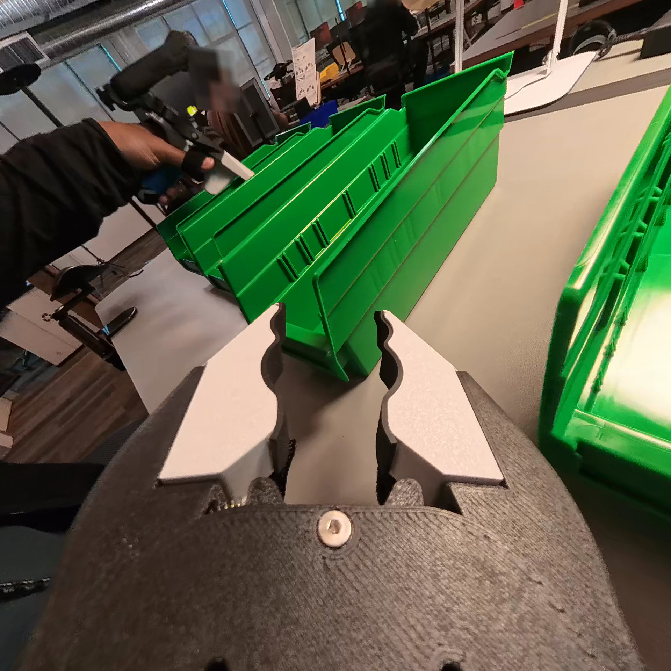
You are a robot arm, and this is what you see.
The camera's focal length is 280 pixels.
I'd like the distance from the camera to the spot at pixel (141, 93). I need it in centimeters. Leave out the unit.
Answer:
33.2
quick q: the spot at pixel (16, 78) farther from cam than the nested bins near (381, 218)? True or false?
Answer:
true
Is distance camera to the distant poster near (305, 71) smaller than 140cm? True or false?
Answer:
false
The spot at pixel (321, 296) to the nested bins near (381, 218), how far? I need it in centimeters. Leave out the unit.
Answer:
6.3
